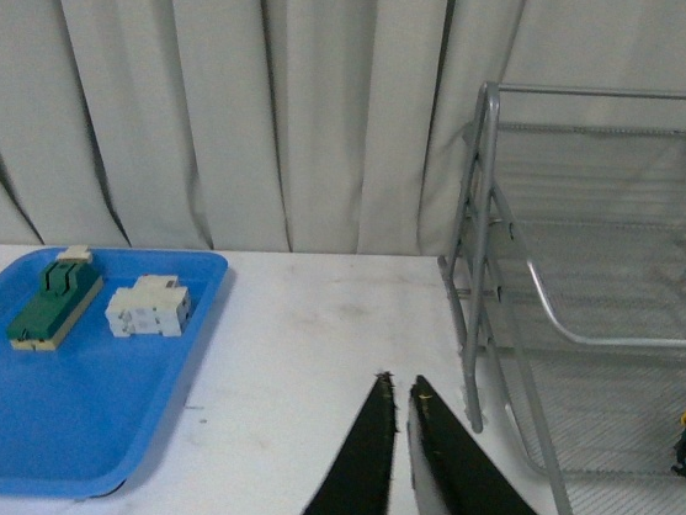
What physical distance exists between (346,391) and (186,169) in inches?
13.19

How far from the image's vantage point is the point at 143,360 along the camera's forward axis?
0.499 meters

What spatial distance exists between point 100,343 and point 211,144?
253 millimetres

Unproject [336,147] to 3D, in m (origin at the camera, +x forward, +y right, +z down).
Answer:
(0.588, -0.007, -0.131)

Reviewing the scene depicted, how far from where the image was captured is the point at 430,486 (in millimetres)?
78

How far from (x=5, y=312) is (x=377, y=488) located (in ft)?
2.071

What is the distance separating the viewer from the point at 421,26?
49.6 centimetres

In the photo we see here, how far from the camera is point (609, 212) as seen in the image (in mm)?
610

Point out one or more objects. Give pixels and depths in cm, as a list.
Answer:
- green-beige switch block [53, 302]: 53.3 cm
- rack [484, 251]: 43.4 cm

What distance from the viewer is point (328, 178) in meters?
0.610

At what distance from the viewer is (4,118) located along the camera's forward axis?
22.61 inches

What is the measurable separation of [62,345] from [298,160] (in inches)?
12.97

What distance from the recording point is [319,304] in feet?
1.938

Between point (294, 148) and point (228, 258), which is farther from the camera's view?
point (228, 258)

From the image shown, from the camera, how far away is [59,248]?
637mm

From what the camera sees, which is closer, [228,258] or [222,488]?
[222,488]

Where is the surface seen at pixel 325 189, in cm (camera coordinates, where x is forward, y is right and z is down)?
(61.9, -2.1, -8.5)

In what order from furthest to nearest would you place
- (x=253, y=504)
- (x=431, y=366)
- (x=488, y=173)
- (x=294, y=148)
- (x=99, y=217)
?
1. (x=99, y=217)
2. (x=294, y=148)
3. (x=431, y=366)
4. (x=488, y=173)
5. (x=253, y=504)
